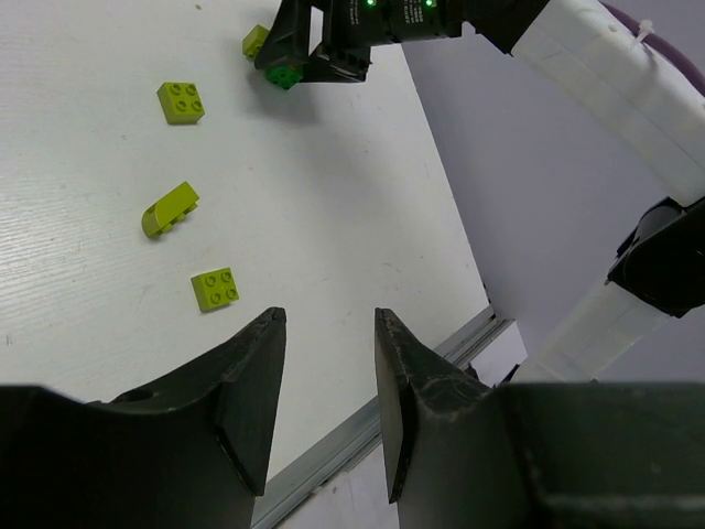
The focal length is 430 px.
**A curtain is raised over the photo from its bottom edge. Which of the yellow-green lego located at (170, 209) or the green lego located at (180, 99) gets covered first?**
The yellow-green lego.

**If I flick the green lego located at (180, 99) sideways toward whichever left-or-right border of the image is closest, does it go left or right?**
Left.

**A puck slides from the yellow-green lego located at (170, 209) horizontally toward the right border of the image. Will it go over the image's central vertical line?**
Yes.

